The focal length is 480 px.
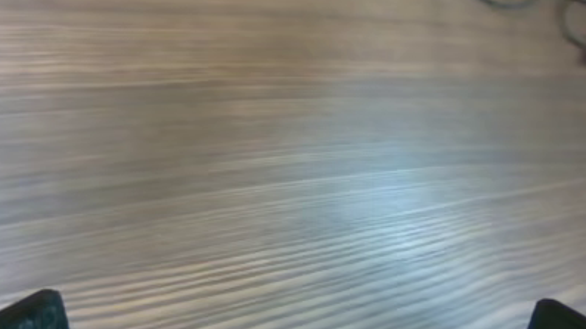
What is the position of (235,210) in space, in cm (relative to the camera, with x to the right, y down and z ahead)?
(-4.1, 3.2, 34.1)

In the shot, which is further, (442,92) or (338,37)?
(442,92)

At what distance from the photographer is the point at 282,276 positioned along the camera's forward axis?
0.349 meters

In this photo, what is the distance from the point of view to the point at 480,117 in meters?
0.463

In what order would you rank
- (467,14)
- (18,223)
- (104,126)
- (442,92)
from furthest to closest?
(467,14), (442,92), (104,126), (18,223)

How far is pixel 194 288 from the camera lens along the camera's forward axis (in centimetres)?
32.0

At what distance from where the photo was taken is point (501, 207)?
457 mm

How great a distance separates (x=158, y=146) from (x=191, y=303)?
10.6 centimetres

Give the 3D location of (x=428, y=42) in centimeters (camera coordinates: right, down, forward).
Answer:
(13.0, -11.7, 45.0)

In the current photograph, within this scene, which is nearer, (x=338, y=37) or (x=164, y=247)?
(x=164, y=247)

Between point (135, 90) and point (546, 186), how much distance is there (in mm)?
413

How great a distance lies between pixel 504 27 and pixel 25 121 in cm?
45.8

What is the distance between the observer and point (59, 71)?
30.5cm

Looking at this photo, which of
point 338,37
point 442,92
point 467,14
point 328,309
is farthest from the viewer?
point 467,14

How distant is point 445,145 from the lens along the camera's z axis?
1.434 ft

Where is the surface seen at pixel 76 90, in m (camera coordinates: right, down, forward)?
(-0.139, -0.047, 0.308)

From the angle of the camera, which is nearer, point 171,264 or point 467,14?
point 171,264

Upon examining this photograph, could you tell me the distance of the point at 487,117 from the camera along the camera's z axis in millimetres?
469

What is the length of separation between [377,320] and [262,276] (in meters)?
0.104

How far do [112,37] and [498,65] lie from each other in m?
0.373

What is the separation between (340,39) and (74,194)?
24.1 centimetres

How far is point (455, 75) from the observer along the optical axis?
1.500 feet

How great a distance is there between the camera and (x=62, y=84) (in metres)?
0.305
